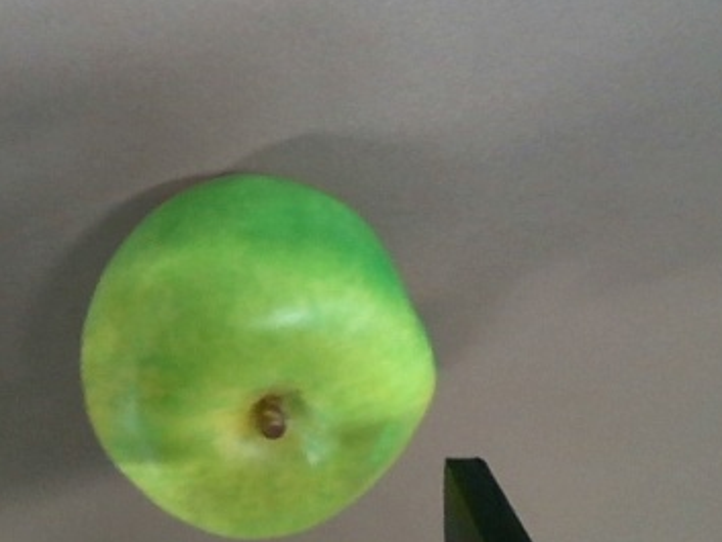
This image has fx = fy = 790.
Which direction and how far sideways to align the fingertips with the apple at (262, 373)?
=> 1.0 centimetres to the right
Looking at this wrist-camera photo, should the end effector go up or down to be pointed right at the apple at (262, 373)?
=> up
